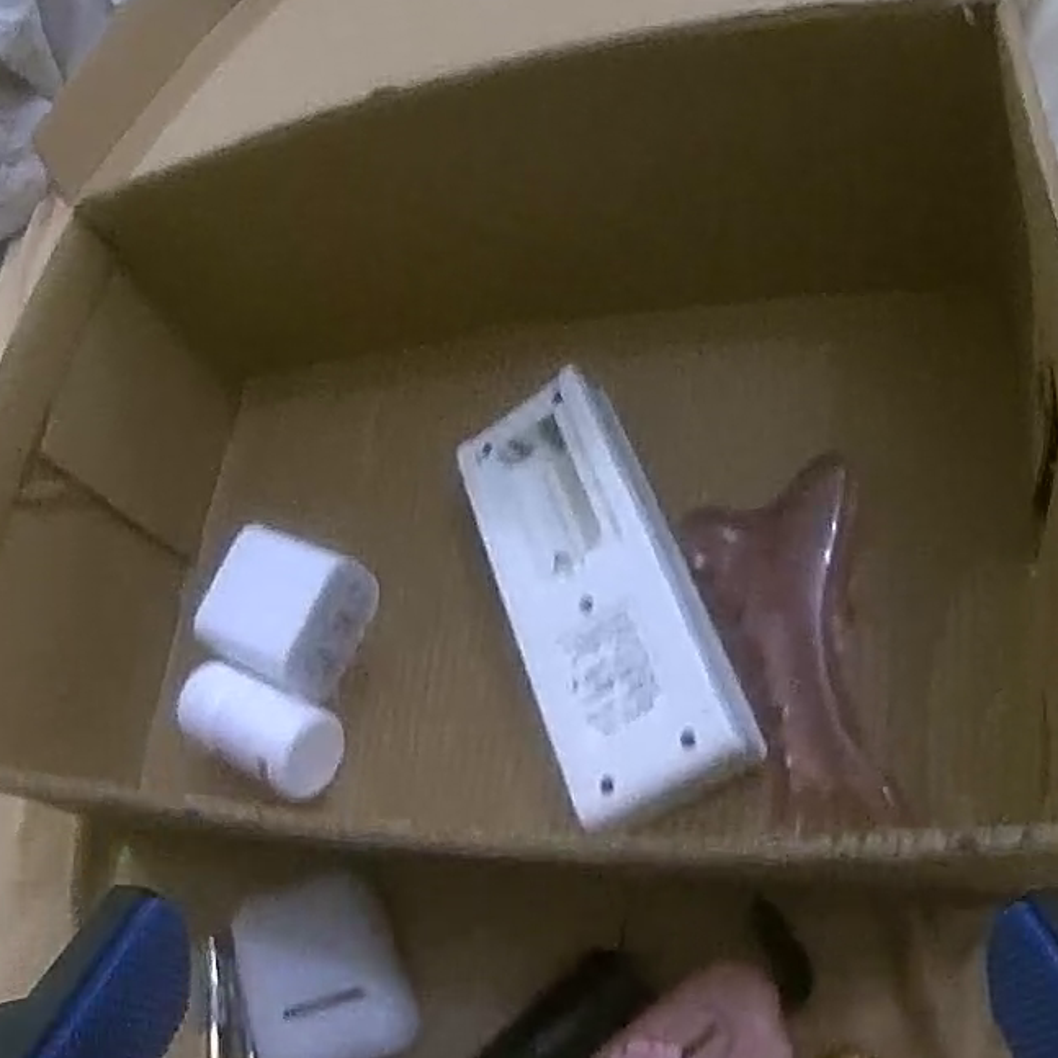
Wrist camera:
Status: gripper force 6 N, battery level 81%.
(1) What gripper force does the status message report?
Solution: The reported gripper force is 6 N.
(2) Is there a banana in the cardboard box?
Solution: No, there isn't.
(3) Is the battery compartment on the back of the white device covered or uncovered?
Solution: Uncovered.
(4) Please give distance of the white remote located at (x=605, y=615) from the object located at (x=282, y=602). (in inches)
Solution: 3.9in
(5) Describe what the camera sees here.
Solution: A cardboard box holds a long white device lying face down, a shiny reddish-brown curved object, and two small white items on the left. Below its near edge are more things, including a white rounded case, something black and something pink. Blue gripper tips show at the bottom corners.
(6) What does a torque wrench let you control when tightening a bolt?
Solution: It lets you control how much turning force is applied to the bolt.
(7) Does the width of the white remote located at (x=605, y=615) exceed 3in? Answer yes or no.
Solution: no
